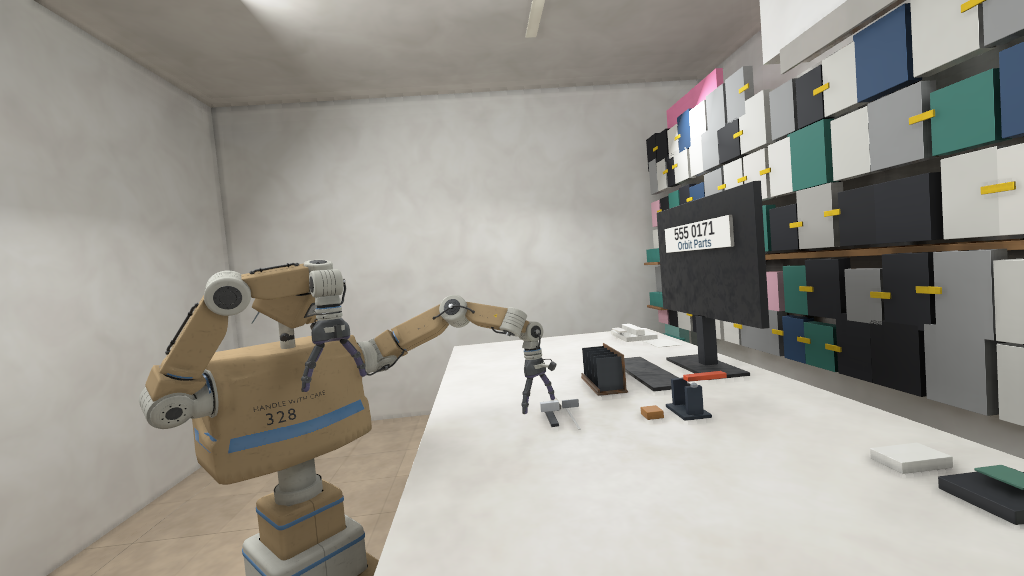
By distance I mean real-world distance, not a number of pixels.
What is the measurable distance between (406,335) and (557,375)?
0.88 meters

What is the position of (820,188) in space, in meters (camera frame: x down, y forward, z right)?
(-0.474, 2.089, 1.470)

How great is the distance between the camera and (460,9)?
9.176ft

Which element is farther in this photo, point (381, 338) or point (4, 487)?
point (4, 487)

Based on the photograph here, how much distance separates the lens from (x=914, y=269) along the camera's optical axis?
1.67m

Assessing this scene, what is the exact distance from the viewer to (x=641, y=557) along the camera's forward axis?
0.76m

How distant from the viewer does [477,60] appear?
3494 millimetres

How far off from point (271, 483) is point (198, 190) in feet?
8.06

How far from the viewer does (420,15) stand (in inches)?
111.21

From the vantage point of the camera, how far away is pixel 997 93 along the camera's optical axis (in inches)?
54.02

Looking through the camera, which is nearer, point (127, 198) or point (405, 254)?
point (127, 198)

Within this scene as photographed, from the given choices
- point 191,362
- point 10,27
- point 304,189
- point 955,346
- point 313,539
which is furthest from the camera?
point 304,189

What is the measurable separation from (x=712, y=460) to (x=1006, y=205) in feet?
4.18

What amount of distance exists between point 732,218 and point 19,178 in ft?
11.14

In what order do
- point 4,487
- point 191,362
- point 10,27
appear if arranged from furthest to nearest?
point 10,27
point 4,487
point 191,362

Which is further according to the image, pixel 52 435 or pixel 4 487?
pixel 52 435

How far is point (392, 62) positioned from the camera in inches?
134.19

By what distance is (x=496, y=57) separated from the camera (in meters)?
3.47

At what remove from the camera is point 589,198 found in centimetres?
422.8

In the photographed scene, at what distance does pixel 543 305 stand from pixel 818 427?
10.053 ft

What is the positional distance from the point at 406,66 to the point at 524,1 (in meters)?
1.17

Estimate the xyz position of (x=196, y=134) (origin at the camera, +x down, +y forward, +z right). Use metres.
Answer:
(-1.298, 3.707, -2.668)

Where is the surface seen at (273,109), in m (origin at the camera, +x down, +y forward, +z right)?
(-1.625, 3.989, -2.171)
